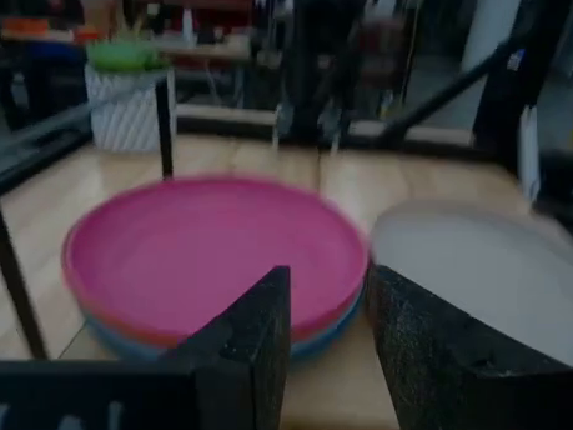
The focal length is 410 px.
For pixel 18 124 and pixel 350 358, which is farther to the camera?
pixel 18 124

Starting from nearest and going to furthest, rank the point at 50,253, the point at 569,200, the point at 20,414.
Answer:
the point at 20,414
the point at 50,253
the point at 569,200

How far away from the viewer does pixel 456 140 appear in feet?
2.566

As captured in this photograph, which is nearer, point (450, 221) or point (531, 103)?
point (450, 221)

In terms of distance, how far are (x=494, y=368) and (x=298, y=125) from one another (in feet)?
2.373

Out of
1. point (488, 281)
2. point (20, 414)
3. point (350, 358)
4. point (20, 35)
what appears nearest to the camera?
point (20, 414)

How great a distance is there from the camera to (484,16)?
3.539 meters

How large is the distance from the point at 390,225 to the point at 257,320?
0.953 feet

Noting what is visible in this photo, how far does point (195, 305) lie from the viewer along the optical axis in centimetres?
25.6

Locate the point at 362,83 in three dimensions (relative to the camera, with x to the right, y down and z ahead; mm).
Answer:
(97, -167, 510)

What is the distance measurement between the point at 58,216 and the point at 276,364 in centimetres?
48.0

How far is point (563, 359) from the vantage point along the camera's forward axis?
0.262 m

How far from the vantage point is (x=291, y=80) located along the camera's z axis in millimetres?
500

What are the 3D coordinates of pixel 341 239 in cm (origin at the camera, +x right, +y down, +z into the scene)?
(4.4, 1.9, 32.0)

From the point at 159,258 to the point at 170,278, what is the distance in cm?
2.5

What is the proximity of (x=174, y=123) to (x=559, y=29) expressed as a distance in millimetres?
641

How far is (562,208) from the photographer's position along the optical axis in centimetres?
59.7

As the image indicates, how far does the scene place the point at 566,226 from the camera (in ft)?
1.811

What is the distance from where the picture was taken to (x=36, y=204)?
0.502 metres

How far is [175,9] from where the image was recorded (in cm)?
333.5

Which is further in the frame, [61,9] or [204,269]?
[61,9]

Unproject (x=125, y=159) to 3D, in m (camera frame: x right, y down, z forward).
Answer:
(-0.255, -0.088, 0.649)

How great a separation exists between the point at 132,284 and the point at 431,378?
9.21 inches
